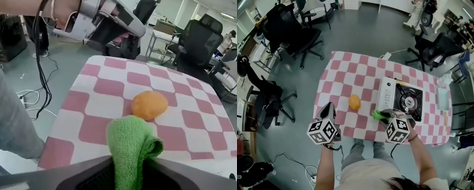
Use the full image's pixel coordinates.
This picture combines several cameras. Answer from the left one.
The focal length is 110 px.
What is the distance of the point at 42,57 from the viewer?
176.4 centimetres

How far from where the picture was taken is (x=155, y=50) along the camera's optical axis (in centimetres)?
225.3

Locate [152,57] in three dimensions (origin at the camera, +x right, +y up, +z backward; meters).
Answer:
(0.758, 0.870, -2.329)

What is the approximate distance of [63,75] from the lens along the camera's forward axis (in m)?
1.496

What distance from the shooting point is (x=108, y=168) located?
0.076 metres

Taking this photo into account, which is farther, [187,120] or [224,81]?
[224,81]

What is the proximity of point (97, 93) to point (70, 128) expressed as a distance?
11.7 centimetres

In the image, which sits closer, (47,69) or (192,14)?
(47,69)

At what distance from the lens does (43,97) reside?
1164 mm

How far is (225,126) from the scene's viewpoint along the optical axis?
27.2 centimetres

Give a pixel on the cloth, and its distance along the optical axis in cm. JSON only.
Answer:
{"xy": [126, 162], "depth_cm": 7.3}

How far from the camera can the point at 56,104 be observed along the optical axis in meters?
1.141

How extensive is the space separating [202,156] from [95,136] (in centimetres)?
26.9

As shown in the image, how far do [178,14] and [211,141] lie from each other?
6974 millimetres

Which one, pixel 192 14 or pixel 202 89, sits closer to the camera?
pixel 202 89

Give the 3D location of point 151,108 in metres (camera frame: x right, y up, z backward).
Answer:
(0.071, -0.028, -0.221)

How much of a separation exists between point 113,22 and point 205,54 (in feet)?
5.181

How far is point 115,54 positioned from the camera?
1227 mm
